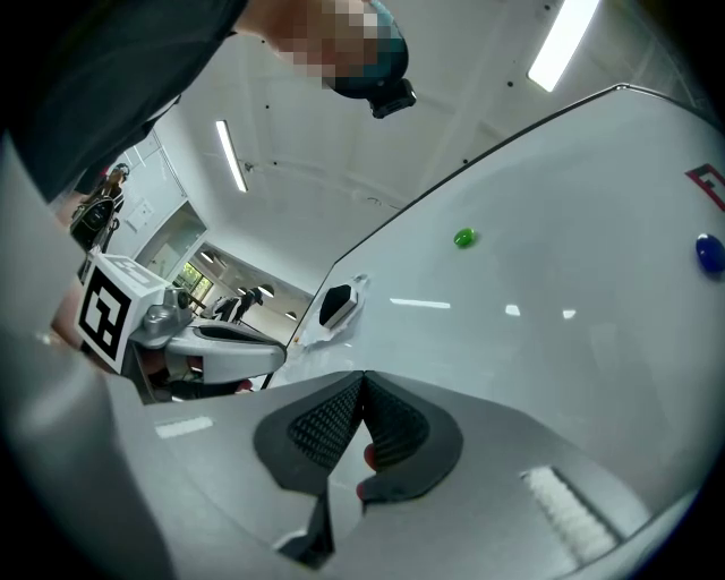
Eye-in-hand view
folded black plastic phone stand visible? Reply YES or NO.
NO.
Point to the green magnet, then give the depth in m.
<463, 238>, 0.204 m
